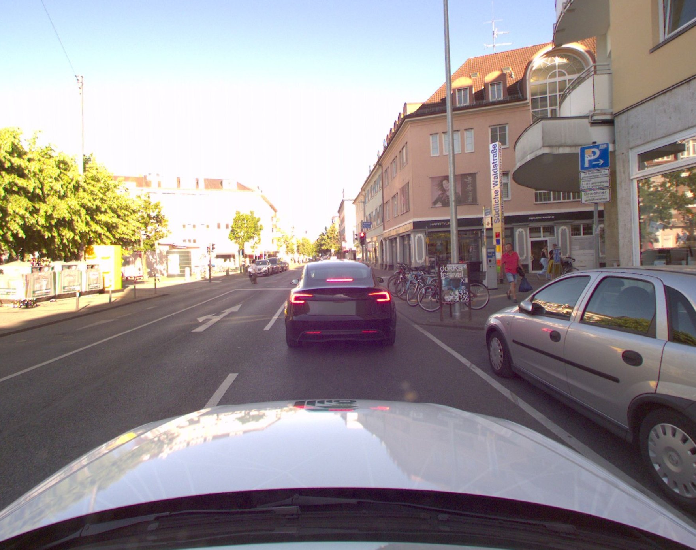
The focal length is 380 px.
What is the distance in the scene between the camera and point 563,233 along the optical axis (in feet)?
82.0

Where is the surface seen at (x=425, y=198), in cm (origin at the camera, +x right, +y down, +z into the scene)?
(536, -538, 2729)

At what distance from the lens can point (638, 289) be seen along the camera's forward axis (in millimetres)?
2992

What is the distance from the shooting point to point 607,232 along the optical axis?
445 inches

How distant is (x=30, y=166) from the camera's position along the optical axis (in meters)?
13.9

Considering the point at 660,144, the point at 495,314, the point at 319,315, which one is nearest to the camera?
the point at 495,314

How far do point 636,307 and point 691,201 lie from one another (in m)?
8.01

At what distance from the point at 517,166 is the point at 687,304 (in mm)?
8739

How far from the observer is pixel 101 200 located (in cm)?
1916

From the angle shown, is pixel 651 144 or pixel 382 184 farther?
pixel 382 184

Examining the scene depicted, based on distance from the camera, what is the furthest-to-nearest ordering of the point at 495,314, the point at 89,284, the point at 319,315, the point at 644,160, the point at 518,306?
the point at 89,284 → the point at 644,160 → the point at 319,315 → the point at 495,314 → the point at 518,306

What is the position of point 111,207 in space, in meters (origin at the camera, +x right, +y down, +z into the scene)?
(-13.10, -3.69, 20.03)

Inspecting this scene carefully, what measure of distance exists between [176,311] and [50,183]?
9195mm

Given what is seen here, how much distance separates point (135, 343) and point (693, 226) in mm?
10927

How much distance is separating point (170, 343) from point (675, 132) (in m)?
10.1

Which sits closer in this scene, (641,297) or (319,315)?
(641,297)

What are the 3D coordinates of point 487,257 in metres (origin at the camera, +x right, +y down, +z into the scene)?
(5.21, -0.70, 14.96)

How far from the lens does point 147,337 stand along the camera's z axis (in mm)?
7571

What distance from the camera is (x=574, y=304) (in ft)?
11.7

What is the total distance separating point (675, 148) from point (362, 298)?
318 inches

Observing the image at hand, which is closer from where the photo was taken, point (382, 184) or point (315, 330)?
point (315, 330)

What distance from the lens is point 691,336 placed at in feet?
8.21

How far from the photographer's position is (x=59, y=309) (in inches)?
506
